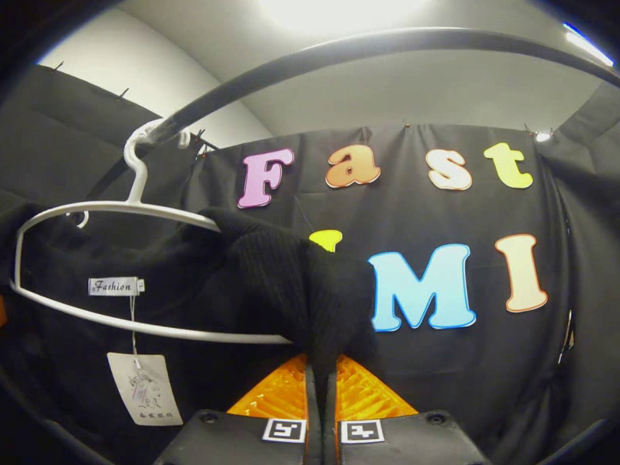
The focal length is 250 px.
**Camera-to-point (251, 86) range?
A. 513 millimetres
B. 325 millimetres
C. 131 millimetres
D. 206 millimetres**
C. 131 millimetres

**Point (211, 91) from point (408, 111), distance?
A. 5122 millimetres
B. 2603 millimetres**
B. 2603 millimetres

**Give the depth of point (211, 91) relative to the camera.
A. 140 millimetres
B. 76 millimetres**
A. 140 millimetres

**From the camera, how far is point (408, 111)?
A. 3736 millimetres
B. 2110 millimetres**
B. 2110 millimetres

